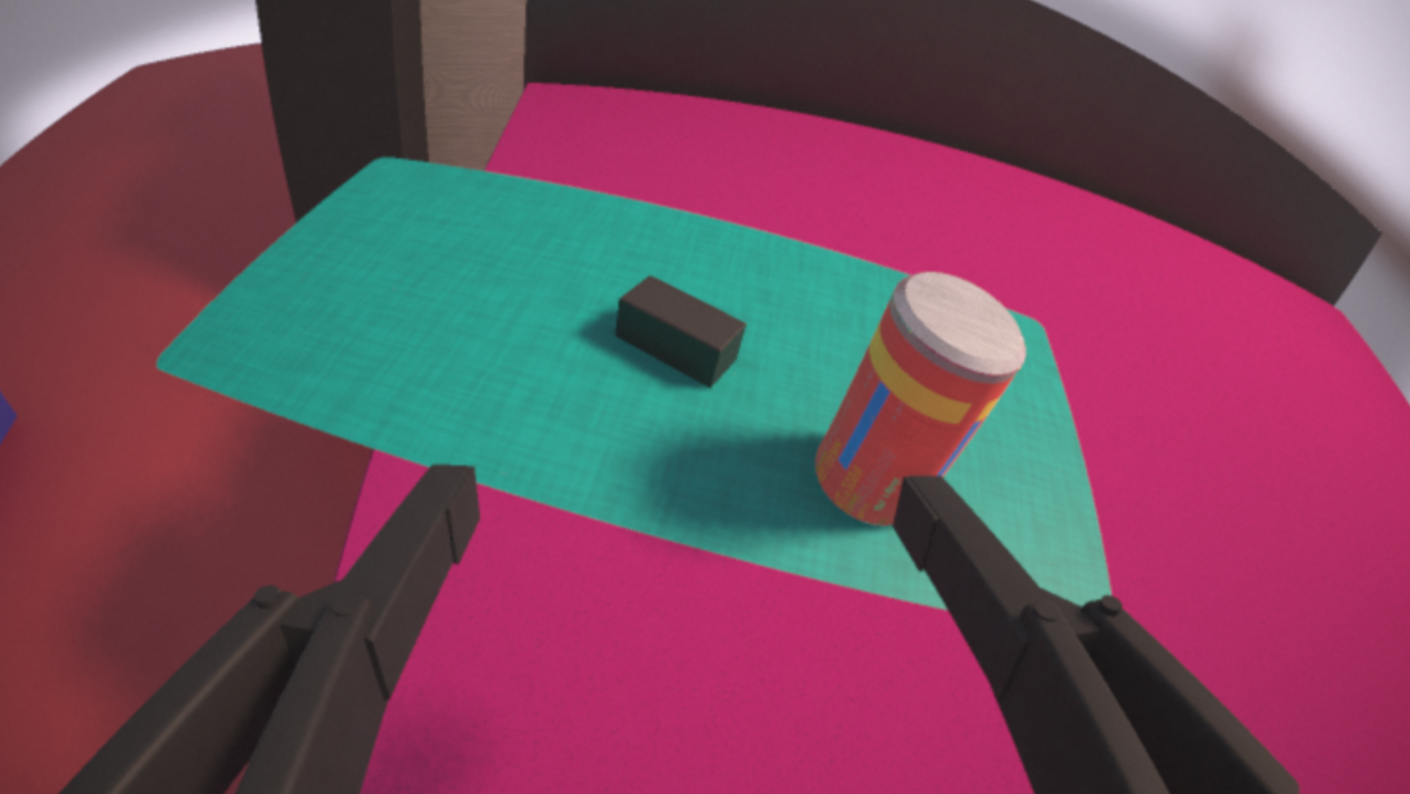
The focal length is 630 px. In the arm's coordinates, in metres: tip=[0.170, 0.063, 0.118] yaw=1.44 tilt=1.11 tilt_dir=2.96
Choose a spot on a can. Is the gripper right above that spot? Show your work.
Can: at (917, 392)
Going straight down, the gripper lands at: (633, 685)
Gap right in the image ≈ 0.107 m
Gap up in the image ≈ 0.094 m
Image right, in the arm's axes = (cos(yaw), sin(yaw)) = (cos(1.44), sin(1.44)) = (0.130, 0.991)
Image up, in the arm's axes = (-sin(yaw), cos(yaw)) = (-0.991, 0.130)
Move = gap right * image right + gap up * image up = 0.107 * (0.130, 0.991) + 0.094 * (-0.991, 0.130) = (-0.079, 0.118) m
New position = tip + move = (0.170, 0.063) + (-0.079, 0.118) = (0.091, 0.181) m
Distance to move = sqrt((-0.079)^2 + 0.118^2) = 0.142 m
Lined up (within 0.02 m)? 0.142 >= 0.02, so no
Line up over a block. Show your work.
Block: at (679, 329)
Going straight down, the gripper lands at: (633, 685)
Gap right in the image ≈ 0.016 m
Gap up in the image ≈ 0.192 m
Image right, in the arm's axes = (cos(yaw), sin(yaw)) = (cos(1.44), sin(1.44)) = (0.130, 0.991)
Image up, in the arm's axes = (-sin(yaw), cos(yaw)) = (-0.991, 0.130)
Move = gap right * image right + gap up * image up = 0.016 * (0.130, 0.991) + 0.192 * (-0.991, 0.130) = (-0.188, 0.041) m
New position = tip + move = (0.170, 0.063) + (-0.188, 0.041) = (-0.018, 0.104) m
Distance to move = sqrt((-0.188)^2 + 0.041^2) = 0.192 m
Already lined up (within 0.02 m)? 0.192 >= 0.02, so no
